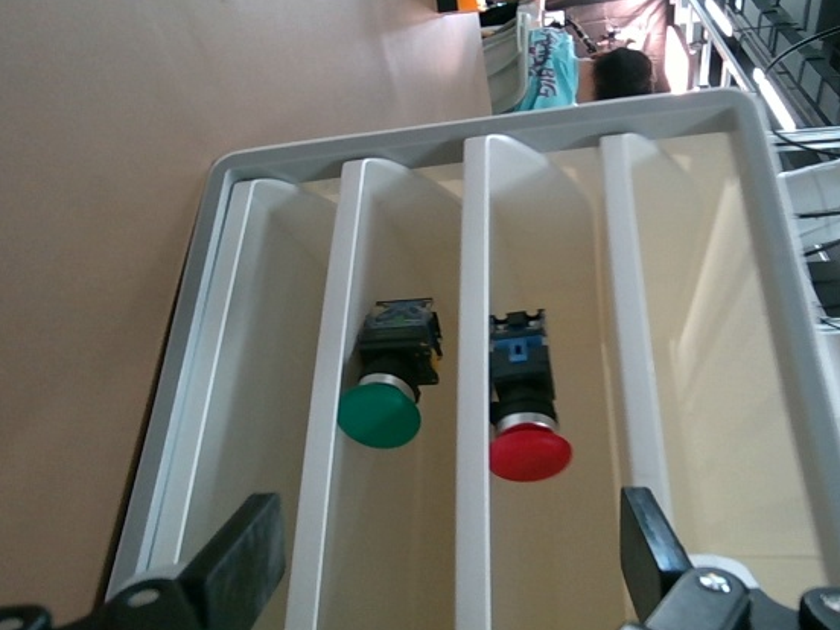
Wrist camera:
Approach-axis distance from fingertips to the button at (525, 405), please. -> approximately 9.2 centimeters
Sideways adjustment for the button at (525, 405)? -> right: 2.5 centimeters
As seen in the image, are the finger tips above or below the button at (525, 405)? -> below
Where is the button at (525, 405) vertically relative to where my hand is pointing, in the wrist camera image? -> up: 0.1 centimeters
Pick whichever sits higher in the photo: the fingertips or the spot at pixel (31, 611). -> the fingertips
